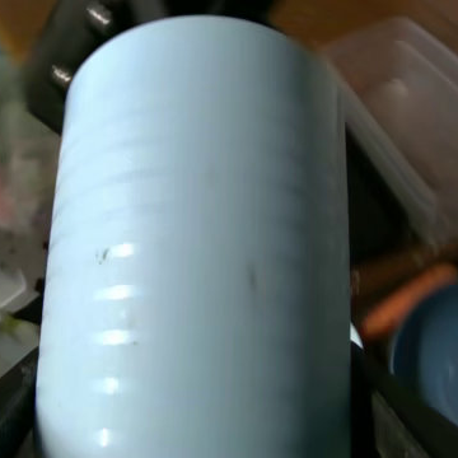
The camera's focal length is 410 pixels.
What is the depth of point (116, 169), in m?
0.076
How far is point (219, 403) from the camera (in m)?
0.063
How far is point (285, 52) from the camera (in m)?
0.084
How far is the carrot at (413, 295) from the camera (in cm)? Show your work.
True size ≈ 12.0 cm
Edge pixels: (361, 336), (452, 265)
Size in pixels = √((452 − 361)² + (336 − 265)²) = 115 px
Depth = focal length × true size / size in pixels = 410 × 12.0 / 115 = 42.8 cm
